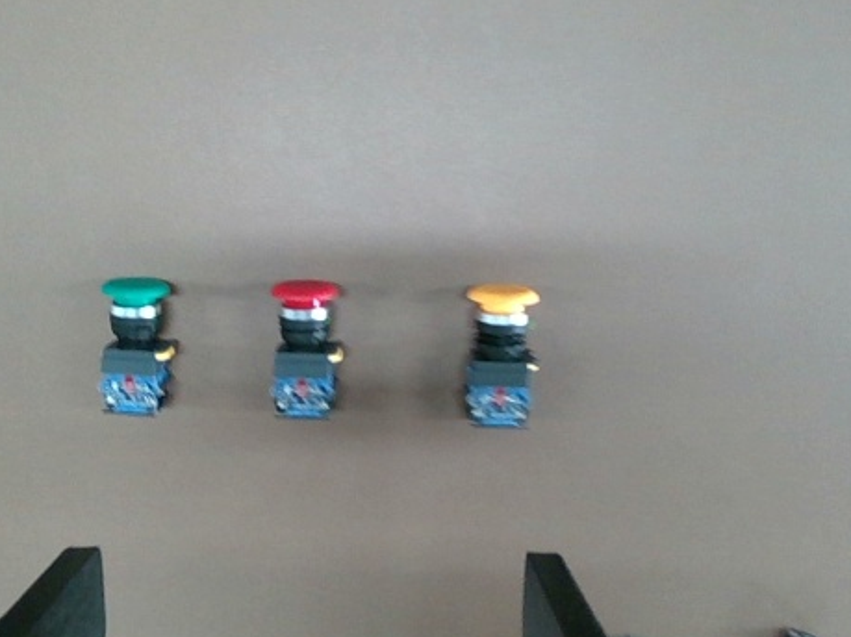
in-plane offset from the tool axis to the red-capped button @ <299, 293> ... 0.026 metres left; 0.041 metres up
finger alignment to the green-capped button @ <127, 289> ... 0.125 metres left; 0.042 metres up
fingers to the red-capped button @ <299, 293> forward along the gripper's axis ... 0.250 metres
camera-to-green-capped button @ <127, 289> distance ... 0.412 metres
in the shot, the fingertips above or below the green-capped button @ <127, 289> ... below
